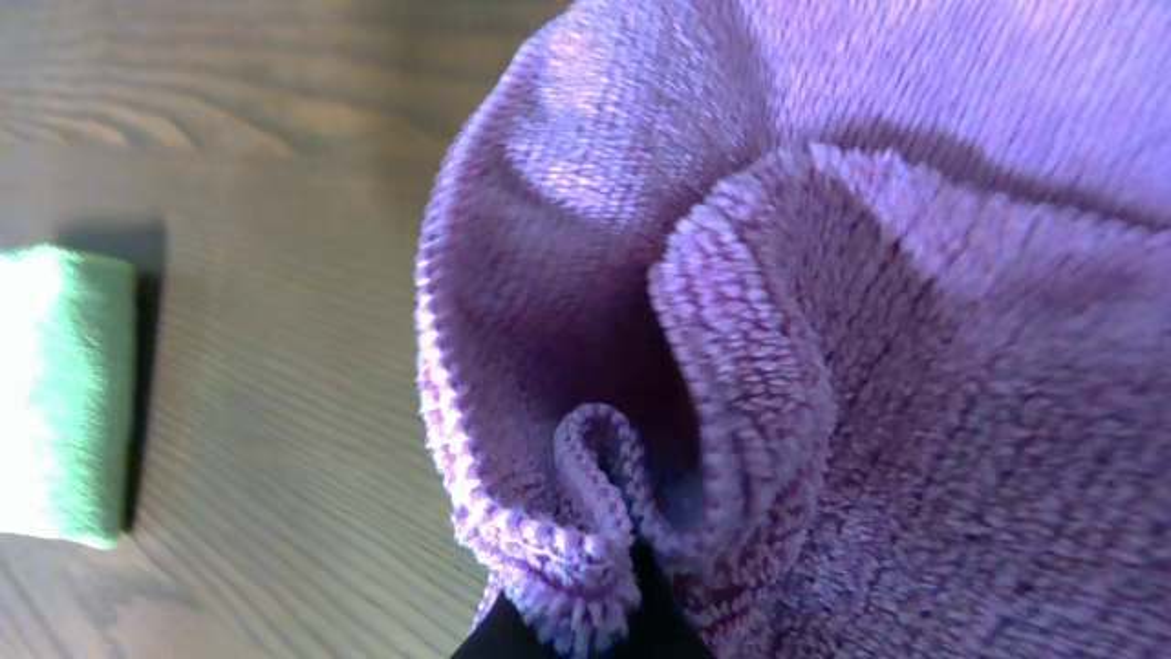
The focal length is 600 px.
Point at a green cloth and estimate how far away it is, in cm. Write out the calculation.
Position in the image: (66, 290)
Endpoints: (67, 251), (67, 539)
Span in the image = 539 - 251 = 288 px
Real span ≈ 11.9 cm
Distance from the camera = focal length · real span / span in the image = 600 · 11.9 / 288 = 24.8 cm
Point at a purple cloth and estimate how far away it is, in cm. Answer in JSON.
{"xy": [794, 271], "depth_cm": 10.6}
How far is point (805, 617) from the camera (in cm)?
11.6
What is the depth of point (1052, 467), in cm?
10.1
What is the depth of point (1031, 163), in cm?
10.6
